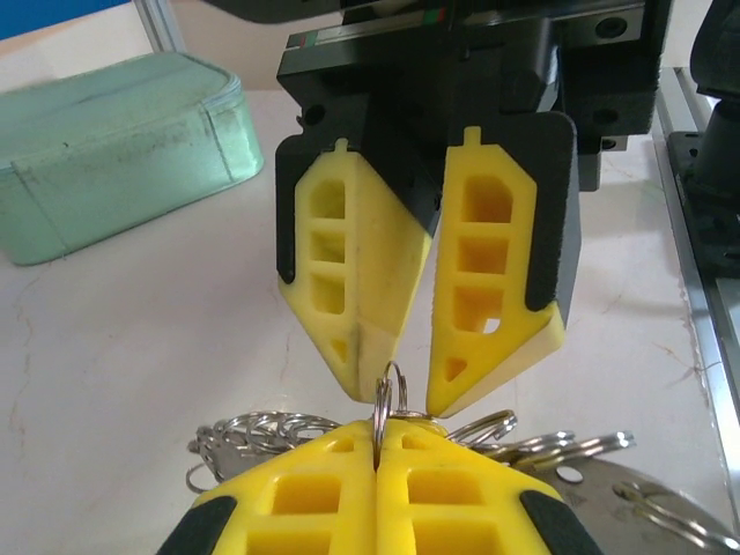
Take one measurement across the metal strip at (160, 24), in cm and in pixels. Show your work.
Physical span ≈ 5.2 cm
Edges: (146, 30), (175, 19)
Apparent span = √((175 − 146)² + (30 − 19)²) = 31 px
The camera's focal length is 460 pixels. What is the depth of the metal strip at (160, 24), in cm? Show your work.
Depth = focal length × physical span / apparent span = 460 × 5.2 / 31 = 77.2 cm
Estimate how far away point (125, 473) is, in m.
0.23
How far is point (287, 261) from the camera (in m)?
0.12
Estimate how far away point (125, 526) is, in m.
0.21
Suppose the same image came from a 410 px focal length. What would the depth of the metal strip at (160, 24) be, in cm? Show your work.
Depth = focal length × physical span / apparent span = 410 × 5.2 / 31 = 68.8 cm
